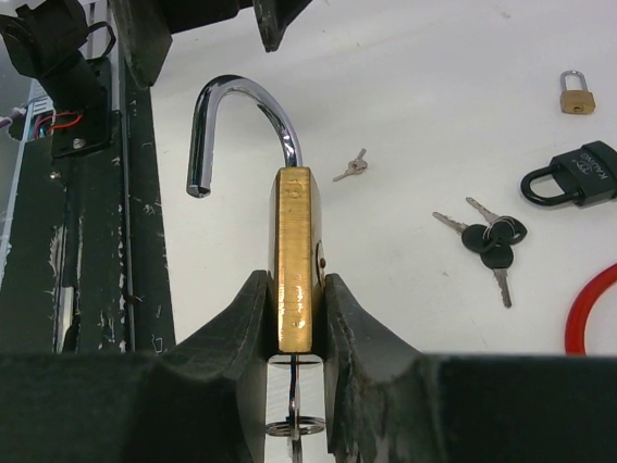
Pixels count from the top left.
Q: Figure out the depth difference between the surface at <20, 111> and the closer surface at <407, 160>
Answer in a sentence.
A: The surface at <20, 111> is 12.0 cm farther back.
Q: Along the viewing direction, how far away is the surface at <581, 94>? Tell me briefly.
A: Roughly 45.9 cm from the viewpoint.
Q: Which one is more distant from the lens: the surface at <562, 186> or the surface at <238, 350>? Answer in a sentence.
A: That would be the surface at <562, 186>.
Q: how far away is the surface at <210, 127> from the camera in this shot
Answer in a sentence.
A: It's about 13.9 cm away.
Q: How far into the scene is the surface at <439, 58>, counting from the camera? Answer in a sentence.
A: The depth is 54.1 cm.
